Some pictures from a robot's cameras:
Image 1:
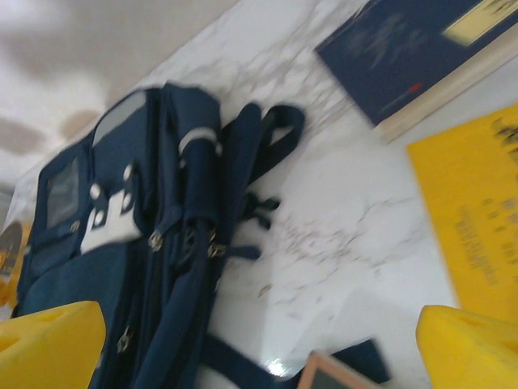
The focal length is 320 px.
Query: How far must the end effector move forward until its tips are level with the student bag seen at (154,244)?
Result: approx. 6.1in
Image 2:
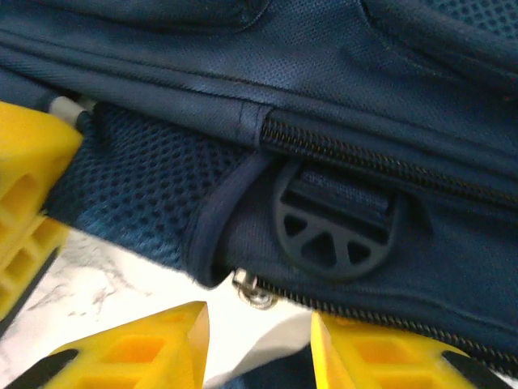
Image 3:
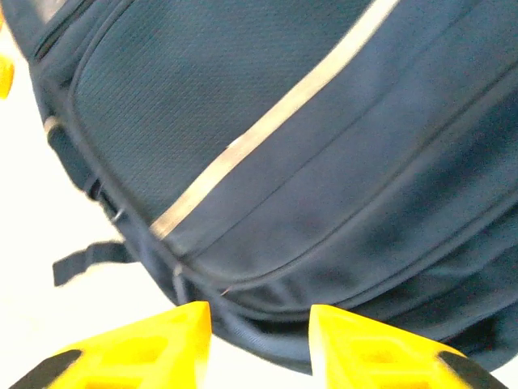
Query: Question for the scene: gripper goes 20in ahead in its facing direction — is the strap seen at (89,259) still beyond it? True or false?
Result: false
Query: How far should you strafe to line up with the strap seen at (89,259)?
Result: left: 6.5in
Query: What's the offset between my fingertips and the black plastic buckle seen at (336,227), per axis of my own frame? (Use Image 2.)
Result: right: 0.7in, up: 1.4in, back: 0.2in
